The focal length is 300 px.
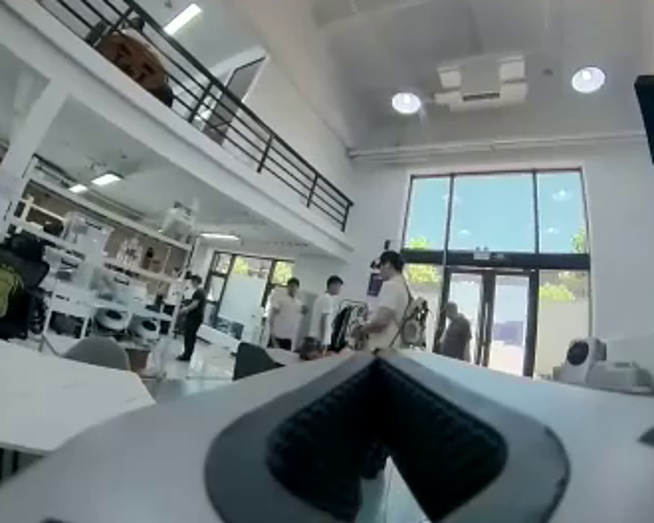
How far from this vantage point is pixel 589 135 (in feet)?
11.768

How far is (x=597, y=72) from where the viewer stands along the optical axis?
2.696 m

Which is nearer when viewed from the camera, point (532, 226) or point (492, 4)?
point (492, 4)

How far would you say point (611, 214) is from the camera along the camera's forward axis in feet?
11.518

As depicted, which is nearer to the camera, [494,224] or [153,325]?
[153,325]

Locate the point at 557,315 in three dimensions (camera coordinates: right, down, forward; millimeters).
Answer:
(3578, 1027, 3957)

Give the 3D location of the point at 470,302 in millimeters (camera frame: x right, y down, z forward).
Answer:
(2420, 766, 4788)

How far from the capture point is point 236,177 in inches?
150.26

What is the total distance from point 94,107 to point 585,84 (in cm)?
640.7

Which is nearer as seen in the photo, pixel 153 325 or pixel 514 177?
pixel 153 325

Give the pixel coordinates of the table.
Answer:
[28, 393]

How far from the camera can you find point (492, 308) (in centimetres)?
458.0

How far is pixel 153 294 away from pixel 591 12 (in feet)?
24.077

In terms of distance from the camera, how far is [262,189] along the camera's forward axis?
414.3cm

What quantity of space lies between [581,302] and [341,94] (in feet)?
19.216

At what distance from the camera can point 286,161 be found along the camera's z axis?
4676 millimetres

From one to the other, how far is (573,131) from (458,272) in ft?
10.847

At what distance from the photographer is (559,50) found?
317.4 cm
